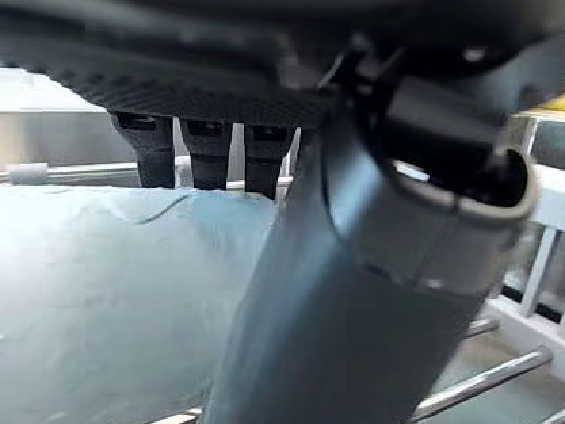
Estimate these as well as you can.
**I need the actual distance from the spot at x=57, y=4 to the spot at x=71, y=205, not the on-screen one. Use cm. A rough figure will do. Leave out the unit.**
6

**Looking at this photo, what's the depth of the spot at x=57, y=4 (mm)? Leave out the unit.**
50

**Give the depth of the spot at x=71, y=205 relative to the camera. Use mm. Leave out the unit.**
103

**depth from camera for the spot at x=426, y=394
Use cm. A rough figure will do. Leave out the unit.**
7

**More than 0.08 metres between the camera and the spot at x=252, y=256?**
Yep

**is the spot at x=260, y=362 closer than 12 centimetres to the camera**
Yep

